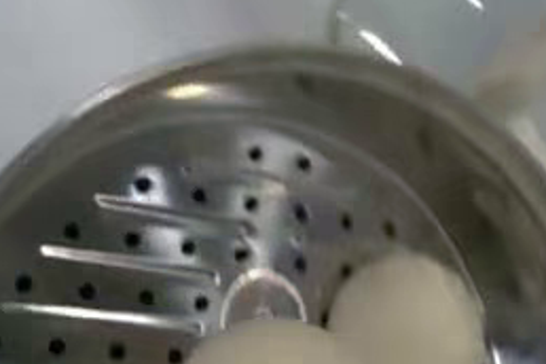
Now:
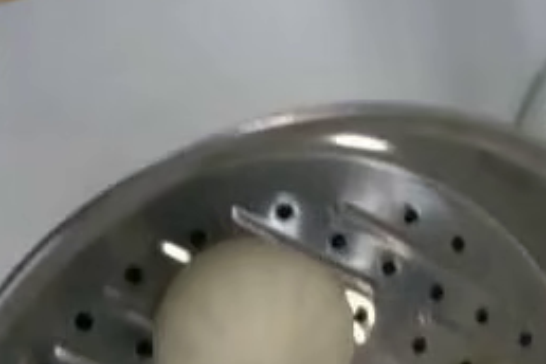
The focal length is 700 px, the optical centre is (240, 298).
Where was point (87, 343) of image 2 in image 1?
[1, 360]
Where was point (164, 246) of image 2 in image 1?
[42, 249]
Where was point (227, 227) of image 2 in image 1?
[96, 214]
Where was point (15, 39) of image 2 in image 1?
out of view
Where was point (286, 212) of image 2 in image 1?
[145, 184]
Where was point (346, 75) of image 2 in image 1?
[163, 52]
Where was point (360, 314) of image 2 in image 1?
[239, 253]
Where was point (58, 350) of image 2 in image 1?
out of view
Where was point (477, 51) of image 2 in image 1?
out of view
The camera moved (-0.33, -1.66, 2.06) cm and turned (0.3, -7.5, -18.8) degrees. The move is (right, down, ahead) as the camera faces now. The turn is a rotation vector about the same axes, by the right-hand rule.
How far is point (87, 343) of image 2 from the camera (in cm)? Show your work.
Same point in image 1: (1, 360)
Lens distortion: small
Corrected for the turn = (1, 360) rotated by (-0.3, 7.5, 18.8) degrees = (90, 298)
Parallax in y = 298 - 343 = -45 px
Pixels from centre = 298 - 298 = 0 px
Depth = (focal length * move down - pixels from centre * move ahead) / parallax = (700 * (-1.66) - 0 * 2.06) / (-45) = (-1162 - 0) / (-45) = -1162 / (-45) = 25.8 cm
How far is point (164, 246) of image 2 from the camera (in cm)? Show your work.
Same point in image 1: (42, 249)
Lens distortion: small
Corrected for the turn = (42, 249) rotated by (-0.3, 7.5, 18.8) degrees = (161, 209)
Parallax in y = 209 - 246 = -37 px
Pixels from centre = 209 - 298 = -89 px
Depth = (focal length * move down - pixels from centre * move ahead) / parallax = (700 * (-1.66) - (-89) * 2.06) / (-37) = (-1162 - (-183.34)) / (-37) = -978.66 / (-37) = 26.5 cm
